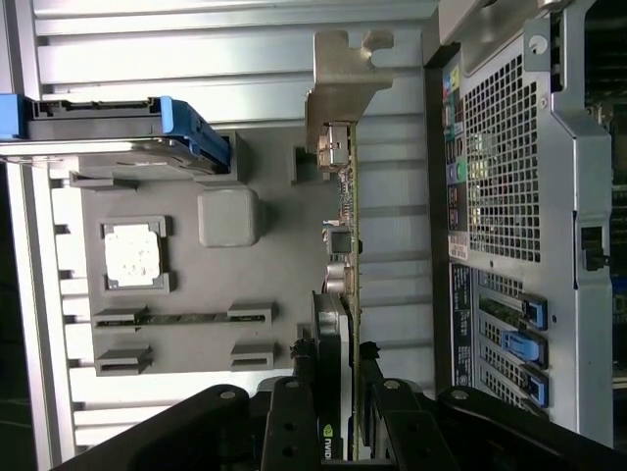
Of the two, the point at (265, 274) and the point at (516, 345), which is closest to the camera?
A: the point at (516, 345)
B: the point at (265, 274)
A
distance camera the point at (125, 91)
A: 21.9 cm
B: 32.8 cm
B
depth from camera for the point at (221, 101)
A: 32.8 cm
B: 81.5 cm
C: 51.7 cm
A
What's the 3D distance the point at (516, 345) to the point at (281, 194)?
A: 11.5 cm
B: 37.1 cm
C: 20.7 cm
D: 66.7 cm
C
I need to know: is the point at (281, 194) over 20 cm from the camera?
A: No
B: Yes
B
